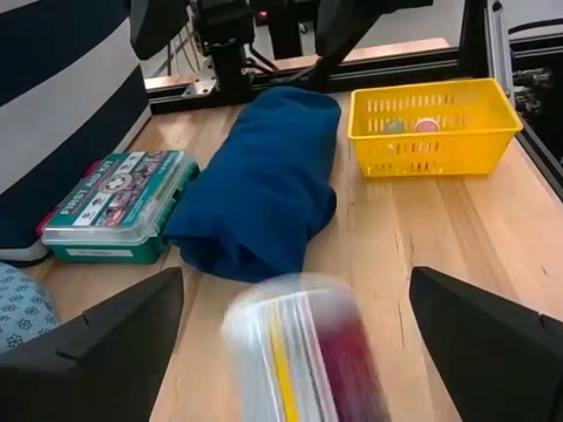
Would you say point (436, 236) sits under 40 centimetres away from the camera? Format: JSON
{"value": true}
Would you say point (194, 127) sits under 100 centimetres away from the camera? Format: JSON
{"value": true}
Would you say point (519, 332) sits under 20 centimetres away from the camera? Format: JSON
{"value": true}
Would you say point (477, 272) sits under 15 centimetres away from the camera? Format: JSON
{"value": false}
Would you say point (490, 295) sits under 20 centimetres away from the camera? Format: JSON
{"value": true}
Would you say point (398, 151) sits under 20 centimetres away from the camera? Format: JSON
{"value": false}
